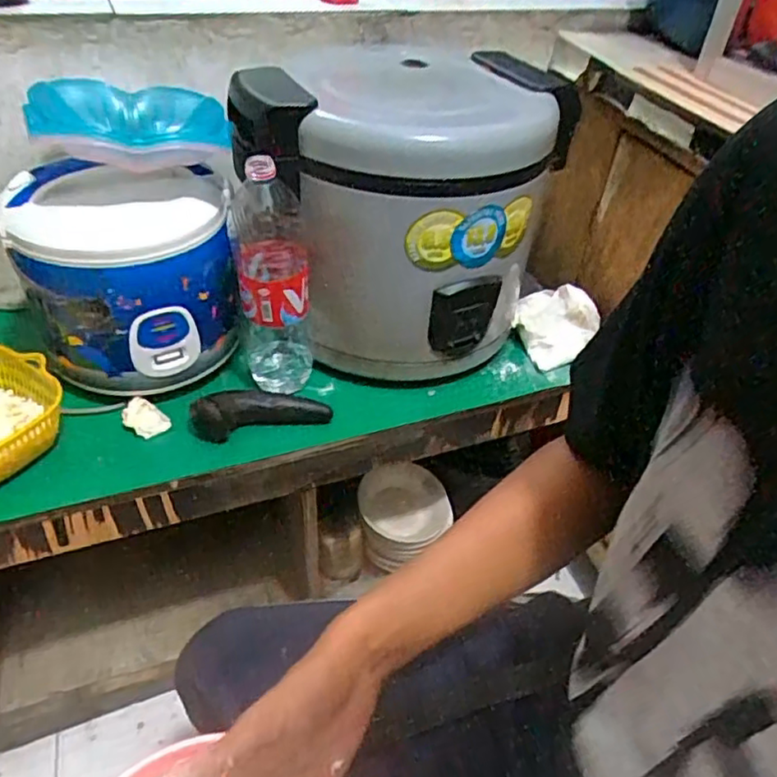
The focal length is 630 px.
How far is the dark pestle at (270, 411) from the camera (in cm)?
81.5
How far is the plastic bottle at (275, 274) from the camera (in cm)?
77.9
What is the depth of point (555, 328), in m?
0.922
